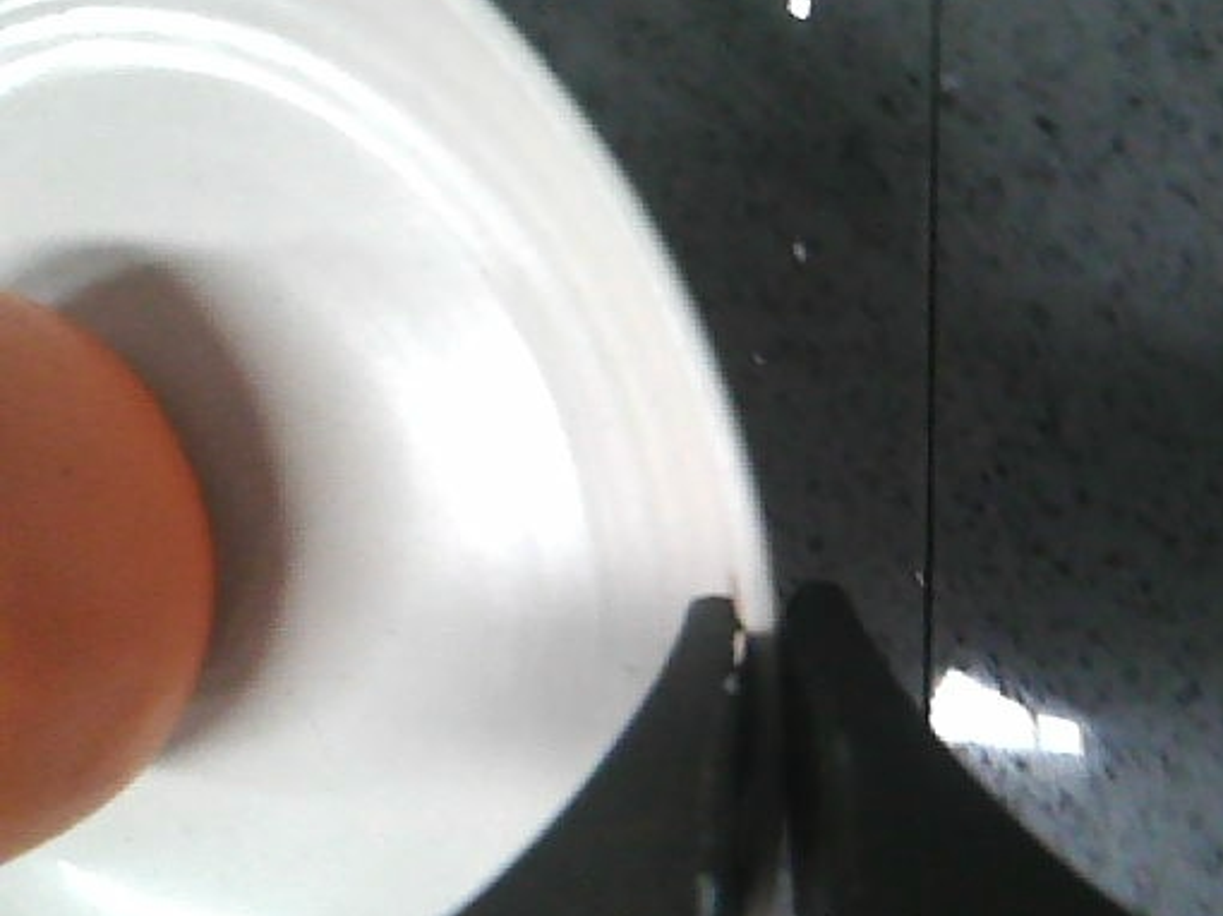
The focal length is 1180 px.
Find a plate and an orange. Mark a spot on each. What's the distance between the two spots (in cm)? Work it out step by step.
Plate: at (296, 171), depth ≈ 15.0 cm
Orange: at (104, 521), depth ≈ 14.6 cm
Difference in the image plane ≈ 4.9 cm
Depth difference = 15.0 − 14.6 = 0.4 cm
Straight-line distance = √(difference in the image plane² + depth difference²) = √(4.9² + 0.4²) = 4.9 cm
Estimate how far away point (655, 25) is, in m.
0.227
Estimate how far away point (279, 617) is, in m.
0.159
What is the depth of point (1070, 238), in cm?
20.5
